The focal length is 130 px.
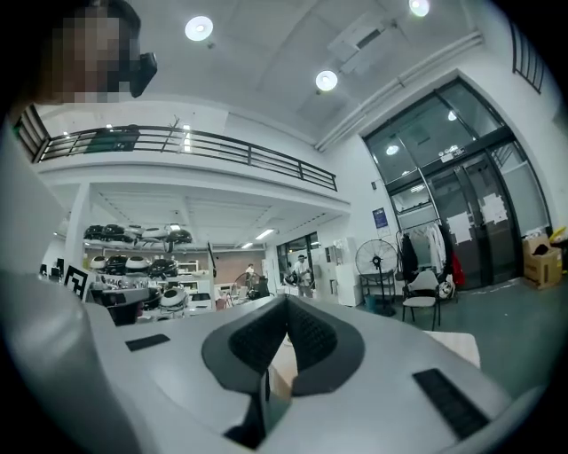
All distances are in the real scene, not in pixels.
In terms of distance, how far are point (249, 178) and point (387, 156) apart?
12.099 ft

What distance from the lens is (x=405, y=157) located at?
2.544 meters

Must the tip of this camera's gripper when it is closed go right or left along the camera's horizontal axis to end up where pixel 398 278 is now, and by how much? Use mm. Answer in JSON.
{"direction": "right", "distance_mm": 2435}

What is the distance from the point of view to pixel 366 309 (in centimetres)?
247.9

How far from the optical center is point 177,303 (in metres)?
1.320

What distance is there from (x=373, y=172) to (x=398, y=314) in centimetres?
332.3

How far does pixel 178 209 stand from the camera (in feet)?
8.912

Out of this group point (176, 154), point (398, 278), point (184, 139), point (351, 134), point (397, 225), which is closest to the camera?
point (176, 154)

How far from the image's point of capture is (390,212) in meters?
2.697

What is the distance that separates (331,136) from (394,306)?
16.134ft

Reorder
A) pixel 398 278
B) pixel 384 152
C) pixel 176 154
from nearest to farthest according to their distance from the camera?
1. pixel 176 154
2. pixel 398 278
3. pixel 384 152

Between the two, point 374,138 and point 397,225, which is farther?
point 374,138

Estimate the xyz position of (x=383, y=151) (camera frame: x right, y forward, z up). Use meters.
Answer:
(2.738, 3.015, 2.220)

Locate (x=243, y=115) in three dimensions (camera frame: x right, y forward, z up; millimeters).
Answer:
(-1201, 2939, 3116)

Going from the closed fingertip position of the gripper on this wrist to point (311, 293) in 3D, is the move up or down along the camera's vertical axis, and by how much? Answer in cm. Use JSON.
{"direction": "down", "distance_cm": 181.3}

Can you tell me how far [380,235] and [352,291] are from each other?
1.505m

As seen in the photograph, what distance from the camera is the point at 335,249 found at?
11.606ft

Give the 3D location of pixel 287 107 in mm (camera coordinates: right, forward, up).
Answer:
(18, 3494, 3964)

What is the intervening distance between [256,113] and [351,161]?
3.051 m

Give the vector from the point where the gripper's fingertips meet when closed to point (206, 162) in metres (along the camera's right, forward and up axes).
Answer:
(-1.239, 1.651, 1.076)

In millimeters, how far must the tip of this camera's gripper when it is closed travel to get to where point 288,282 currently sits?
3904

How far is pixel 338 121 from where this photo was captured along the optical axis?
12.222ft

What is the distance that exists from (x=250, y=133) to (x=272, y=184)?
1.819m

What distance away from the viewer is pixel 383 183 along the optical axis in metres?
2.945

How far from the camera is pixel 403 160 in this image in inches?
102.15

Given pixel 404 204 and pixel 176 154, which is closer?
pixel 176 154
